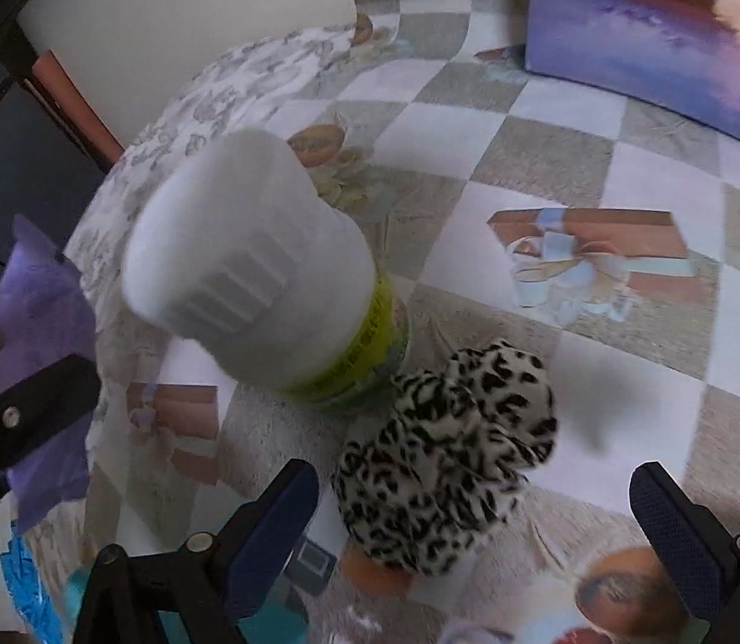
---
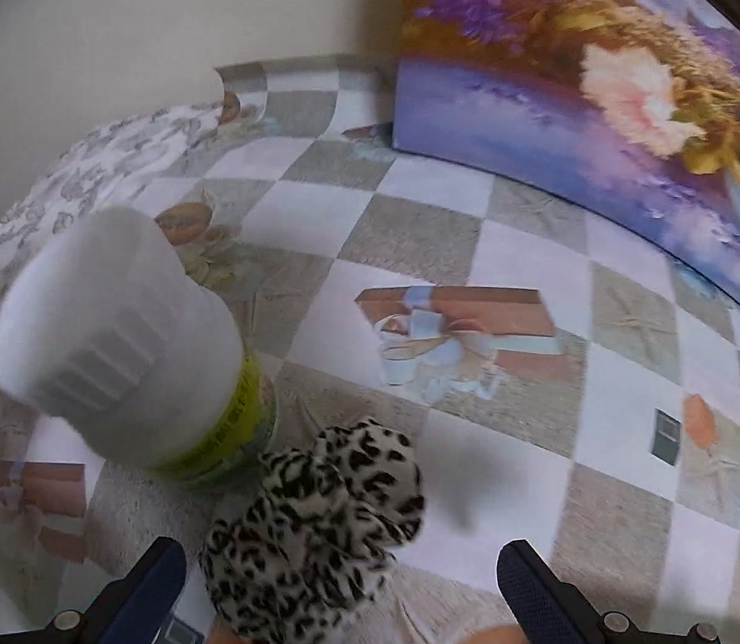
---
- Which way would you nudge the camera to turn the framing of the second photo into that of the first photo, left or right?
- Left.
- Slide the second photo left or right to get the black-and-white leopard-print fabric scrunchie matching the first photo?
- Right.
